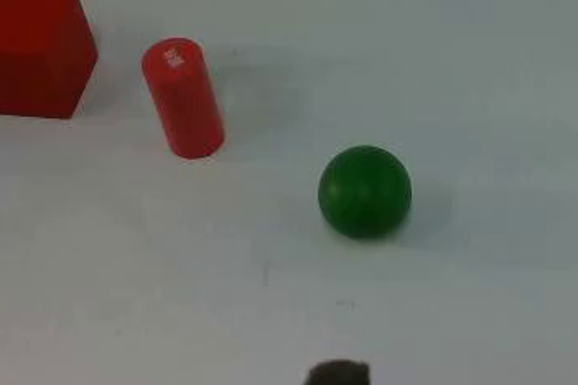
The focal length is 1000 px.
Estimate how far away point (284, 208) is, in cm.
48.7
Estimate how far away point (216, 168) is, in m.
0.504
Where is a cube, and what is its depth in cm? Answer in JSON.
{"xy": [23, 50], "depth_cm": 49.3}
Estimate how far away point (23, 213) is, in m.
0.489
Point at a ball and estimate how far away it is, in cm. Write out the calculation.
Pixel: (363, 191)
Opposite edges: (364, 145), (364, 241)
Apparent size = 241 - 145 = 96 px
Actual size: about 4.4 cm
Depth = focal length * actual size / apparent size = 1000 * 4.4 / 96 = 45.8 cm
